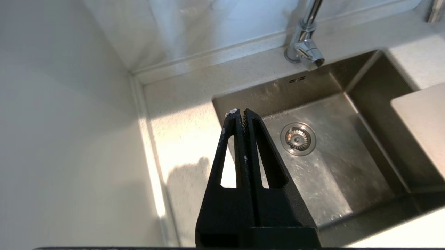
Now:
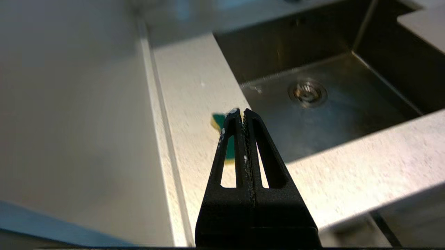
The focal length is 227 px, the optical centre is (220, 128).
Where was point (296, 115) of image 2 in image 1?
[286, 165]
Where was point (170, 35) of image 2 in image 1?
[167, 99]
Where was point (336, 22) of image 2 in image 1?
[333, 74]
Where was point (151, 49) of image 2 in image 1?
[149, 118]
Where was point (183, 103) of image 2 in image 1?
[186, 195]
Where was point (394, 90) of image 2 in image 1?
[377, 142]
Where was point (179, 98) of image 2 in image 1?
[183, 189]
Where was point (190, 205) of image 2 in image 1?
out of view
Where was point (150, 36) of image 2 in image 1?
[146, 97]
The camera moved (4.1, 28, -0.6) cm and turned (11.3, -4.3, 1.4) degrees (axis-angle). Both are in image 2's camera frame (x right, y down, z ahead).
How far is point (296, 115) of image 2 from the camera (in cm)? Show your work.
Same point in image 1: (286, 165)
Lens distortion: small
Corrected for the turn = (286, 165) rotated by (-11.3, 4.3, -1.4) degrees = (311, 213)
Shift in y = 213 − 115 = 98 px
Pixels from centre = 213 − 128 = 85 px
Depth = (focal length × move down − pixels from centre × move ahead) ÷ shift = (227 × 28 − 85 × (-0.6)) ÷ 98 = (6356 − (-51)) ÷ 98 = 6407 ÷ 98 = 65.4 cm
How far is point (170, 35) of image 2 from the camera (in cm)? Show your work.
Same point in image 1: (167, 99)
Lens distortion: small
Corrected for the turn = (167, 99) rotated by (-11.3, 4.3, -1.4) degrees = (185, 145)
Shift in y = 145 − 35 = 110 px
Pixels from centre = 145 − 128 = 17 px
Depth = (focal length × move down − pixels from centre × move ahead) ÷ shift = (227 × 28 − 17 × (-0.6)) ÷ 110 = (6356 − (-10.2)) ÷ 110 = 6366.2 ÷ 110 = 57.9 cm
